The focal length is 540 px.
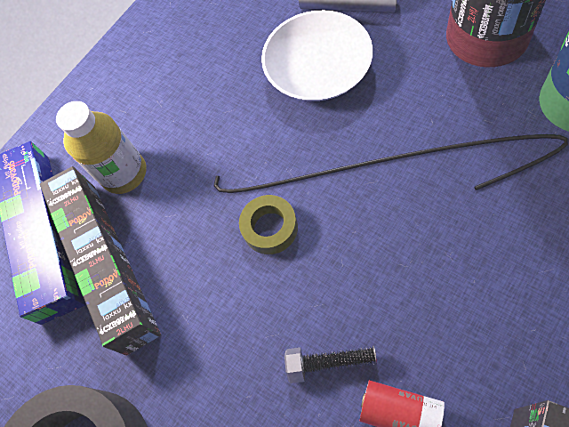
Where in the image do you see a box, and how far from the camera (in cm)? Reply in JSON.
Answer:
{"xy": [99, 263], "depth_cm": 48.5}

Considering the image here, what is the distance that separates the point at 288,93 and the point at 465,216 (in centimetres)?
21.5

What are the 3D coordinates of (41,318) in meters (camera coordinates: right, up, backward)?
(-0.228, -0.098, -0.509)

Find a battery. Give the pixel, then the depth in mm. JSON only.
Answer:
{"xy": [399, 407], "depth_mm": 416}

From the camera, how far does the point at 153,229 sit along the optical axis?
0.547m

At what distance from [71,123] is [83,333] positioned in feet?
0.643

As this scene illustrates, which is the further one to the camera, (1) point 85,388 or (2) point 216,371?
(2) point 216,371

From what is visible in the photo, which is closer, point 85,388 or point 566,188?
point 85,388

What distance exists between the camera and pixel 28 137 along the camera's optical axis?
24.26 inches

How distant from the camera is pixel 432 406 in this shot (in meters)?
0.415

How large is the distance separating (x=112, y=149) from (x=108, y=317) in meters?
0.156

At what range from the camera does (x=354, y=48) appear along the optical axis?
58.8 centimetres

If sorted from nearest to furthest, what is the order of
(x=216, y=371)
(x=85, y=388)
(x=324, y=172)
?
(x=85, y=388), (x=216, y=371), (x=324, y=172)

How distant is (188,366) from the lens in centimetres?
48.6

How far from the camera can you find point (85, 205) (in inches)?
20.14

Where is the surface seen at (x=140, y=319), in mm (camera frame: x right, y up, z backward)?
(-123, -91, -463)

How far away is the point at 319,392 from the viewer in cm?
46.1

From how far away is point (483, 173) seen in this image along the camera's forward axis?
0.519 metres

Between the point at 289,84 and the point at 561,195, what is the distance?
29.4 cm
